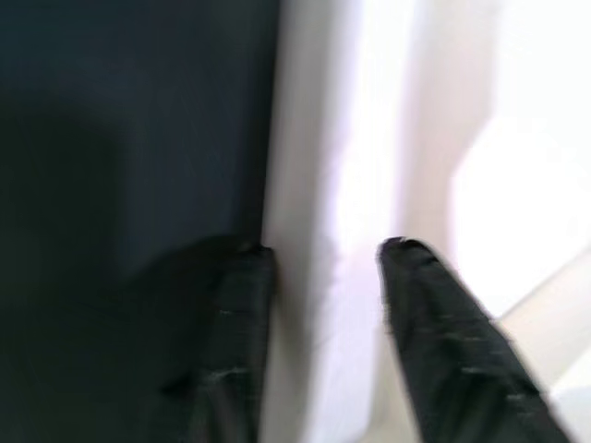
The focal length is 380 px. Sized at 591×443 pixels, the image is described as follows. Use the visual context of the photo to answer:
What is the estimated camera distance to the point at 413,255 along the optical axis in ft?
0.274

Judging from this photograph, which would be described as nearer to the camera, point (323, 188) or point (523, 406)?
point (523, 406)

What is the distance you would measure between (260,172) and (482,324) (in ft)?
0.203

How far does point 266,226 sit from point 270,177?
1.3 cm

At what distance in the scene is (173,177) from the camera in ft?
0.300

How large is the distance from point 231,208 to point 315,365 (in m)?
0.045

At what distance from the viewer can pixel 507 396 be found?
0.184 feet

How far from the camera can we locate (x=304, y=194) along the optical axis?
0.309 feet

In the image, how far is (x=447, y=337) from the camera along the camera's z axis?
6.4 cm

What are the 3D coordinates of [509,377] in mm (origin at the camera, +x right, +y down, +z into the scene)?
(33, 24, 57)

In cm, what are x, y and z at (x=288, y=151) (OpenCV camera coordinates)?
(-0.2, -1.7, 9.6)

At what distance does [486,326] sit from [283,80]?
0.238ft

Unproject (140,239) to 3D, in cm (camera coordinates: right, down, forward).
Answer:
(-3.8, 0.5, 9.1)

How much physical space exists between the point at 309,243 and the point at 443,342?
0.039m

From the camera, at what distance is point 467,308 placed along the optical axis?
68 millimetres

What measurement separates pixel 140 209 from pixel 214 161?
0.069 feet

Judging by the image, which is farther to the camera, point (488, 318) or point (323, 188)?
point (323, 188)

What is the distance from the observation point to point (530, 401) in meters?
0.055

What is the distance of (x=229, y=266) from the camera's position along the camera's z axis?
84mm

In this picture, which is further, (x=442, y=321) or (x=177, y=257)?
(x=177, y=257)

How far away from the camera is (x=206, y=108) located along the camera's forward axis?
9.2cm
